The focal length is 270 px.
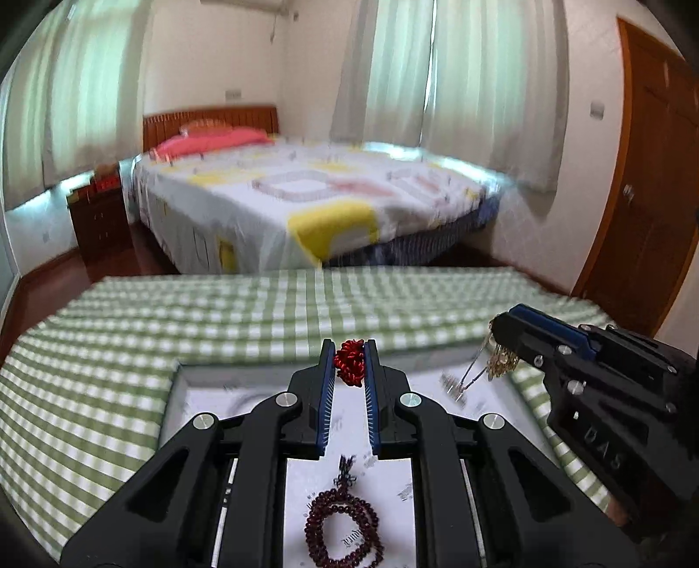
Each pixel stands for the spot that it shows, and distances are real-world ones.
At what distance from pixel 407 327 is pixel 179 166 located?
1.327 m

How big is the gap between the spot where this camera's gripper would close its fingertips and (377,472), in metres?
0.131

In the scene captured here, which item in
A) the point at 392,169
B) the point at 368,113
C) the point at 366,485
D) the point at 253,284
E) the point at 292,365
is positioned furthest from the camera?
the point at 368,113

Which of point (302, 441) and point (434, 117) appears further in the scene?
point (434, 117)

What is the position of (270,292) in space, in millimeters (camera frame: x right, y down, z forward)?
(-117, 16, 383)

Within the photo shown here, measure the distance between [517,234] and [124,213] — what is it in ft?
8.526

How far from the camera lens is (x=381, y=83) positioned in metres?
1.453

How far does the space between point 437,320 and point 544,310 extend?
23.5 centimetres

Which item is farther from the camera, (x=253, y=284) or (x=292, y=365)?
(x=253, y=284)

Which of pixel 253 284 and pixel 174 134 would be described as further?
pixel 174 134

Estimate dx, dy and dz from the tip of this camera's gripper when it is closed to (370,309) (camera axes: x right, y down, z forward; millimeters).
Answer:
(27, 1, 218)

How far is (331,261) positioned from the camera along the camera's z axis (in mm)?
506

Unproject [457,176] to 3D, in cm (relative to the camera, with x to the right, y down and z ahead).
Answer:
(55.7, -55.0, 125.0)

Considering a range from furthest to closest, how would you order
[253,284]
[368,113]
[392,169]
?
[368,113], [392,169], [253,284]

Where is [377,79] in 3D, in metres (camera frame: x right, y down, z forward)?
(0.185, -1.383, 1.450)

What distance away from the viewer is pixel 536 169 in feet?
3.684

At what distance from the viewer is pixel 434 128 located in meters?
1.415

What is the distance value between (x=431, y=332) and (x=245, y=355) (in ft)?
0.734

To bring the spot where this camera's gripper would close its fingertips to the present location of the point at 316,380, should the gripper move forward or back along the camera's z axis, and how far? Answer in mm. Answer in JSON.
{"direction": "back", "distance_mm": 39}

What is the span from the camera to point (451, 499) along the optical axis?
0.042 metres

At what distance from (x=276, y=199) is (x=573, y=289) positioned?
1.714 meters

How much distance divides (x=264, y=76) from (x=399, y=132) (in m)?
1.660

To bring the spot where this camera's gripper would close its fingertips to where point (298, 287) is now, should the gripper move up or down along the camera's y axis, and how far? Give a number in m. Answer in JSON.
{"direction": "up", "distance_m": 0.027}

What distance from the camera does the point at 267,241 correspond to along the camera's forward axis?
0.454 meters

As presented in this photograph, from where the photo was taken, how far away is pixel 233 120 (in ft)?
6.506

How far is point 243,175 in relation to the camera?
2.366ft

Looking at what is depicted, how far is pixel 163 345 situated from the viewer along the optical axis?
0.262 m
